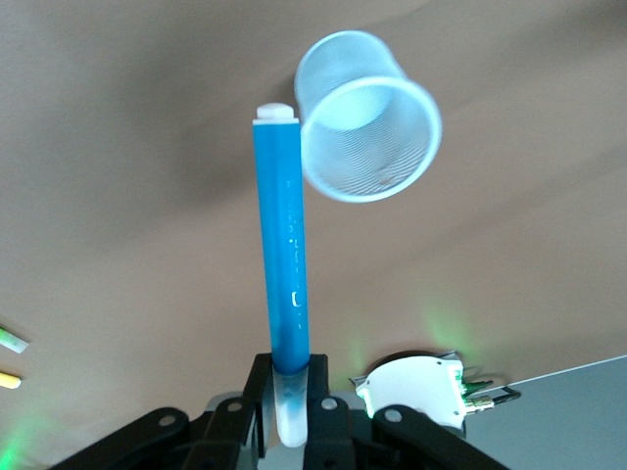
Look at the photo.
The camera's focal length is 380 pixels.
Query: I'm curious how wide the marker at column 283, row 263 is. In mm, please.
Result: 14 mm
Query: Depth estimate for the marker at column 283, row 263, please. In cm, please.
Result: 13.4 cm
